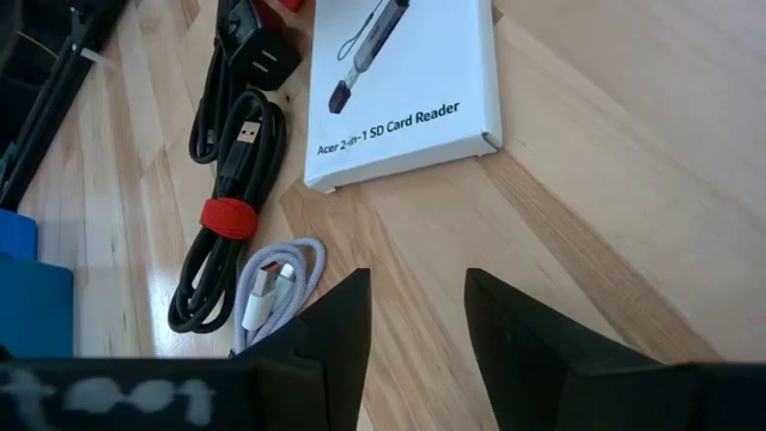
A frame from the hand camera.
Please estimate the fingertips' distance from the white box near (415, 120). The Euclidean distance from the gripper fingertips to the white box is 0.064 m.
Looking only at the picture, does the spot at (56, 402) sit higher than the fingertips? No.
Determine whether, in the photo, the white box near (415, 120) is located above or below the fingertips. The white box near (415, 120) appears above the fingertips in the photo.
